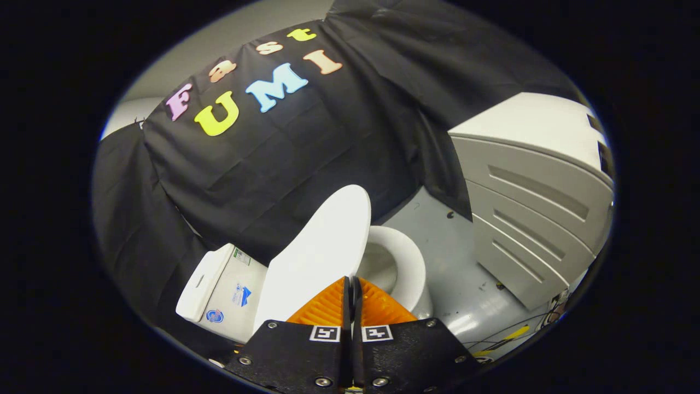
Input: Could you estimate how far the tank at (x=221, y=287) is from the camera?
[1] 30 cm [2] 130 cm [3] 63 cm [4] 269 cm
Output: [1]
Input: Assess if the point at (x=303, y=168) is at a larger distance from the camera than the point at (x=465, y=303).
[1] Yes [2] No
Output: [1]
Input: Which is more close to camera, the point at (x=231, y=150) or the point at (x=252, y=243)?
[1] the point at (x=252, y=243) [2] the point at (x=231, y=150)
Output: [2]
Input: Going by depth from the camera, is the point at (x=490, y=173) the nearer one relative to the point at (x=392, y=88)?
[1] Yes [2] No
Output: [1]
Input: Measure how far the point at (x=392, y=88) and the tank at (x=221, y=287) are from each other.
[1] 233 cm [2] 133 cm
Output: [2]
